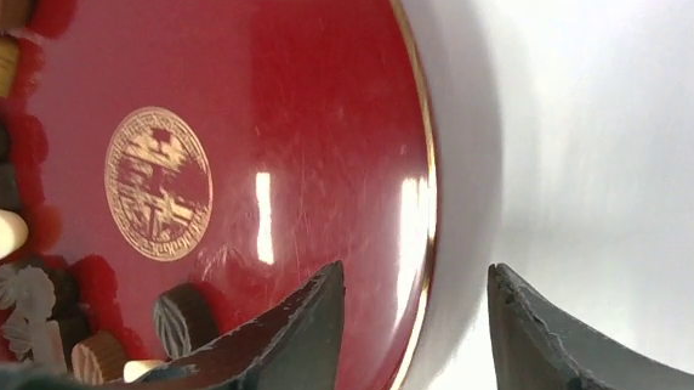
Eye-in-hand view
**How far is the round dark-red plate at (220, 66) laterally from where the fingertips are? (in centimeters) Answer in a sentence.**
Centering the tool tip on the round dark-red plate at (220, 66) calls for a sideways translation of 8.1 cm left.

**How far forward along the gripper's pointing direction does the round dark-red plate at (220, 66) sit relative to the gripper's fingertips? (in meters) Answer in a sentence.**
For the fingertips to be even with the round dark-red plate at (220, 66), the arm must advance 0.102 m.

